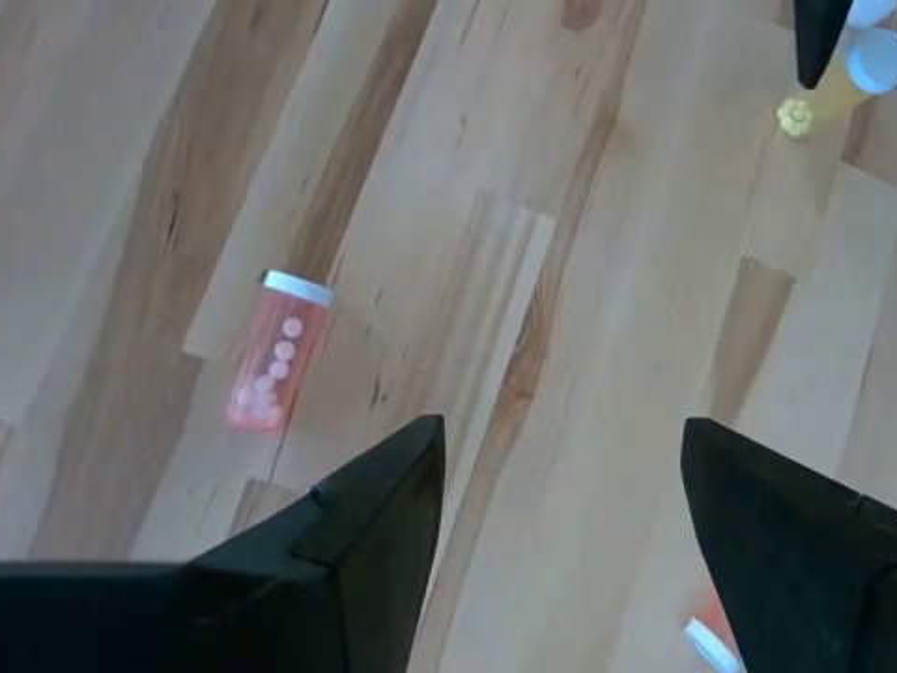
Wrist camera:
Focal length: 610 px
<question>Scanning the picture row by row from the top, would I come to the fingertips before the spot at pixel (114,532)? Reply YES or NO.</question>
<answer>YES</answer>
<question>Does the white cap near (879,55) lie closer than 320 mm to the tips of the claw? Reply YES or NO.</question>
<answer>YES</answer>
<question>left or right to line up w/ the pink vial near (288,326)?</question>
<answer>Left</answer>
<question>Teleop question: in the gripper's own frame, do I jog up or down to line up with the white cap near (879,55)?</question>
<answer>Up</answer>
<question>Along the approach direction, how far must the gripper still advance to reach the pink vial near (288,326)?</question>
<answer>About 14.8 cm</answer>
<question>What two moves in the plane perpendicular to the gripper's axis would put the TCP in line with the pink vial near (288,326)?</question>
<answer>Left by 11.0 cm; down by 2.6 cm</answer>
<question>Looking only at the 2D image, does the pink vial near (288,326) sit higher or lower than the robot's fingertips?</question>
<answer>Higher</answer>
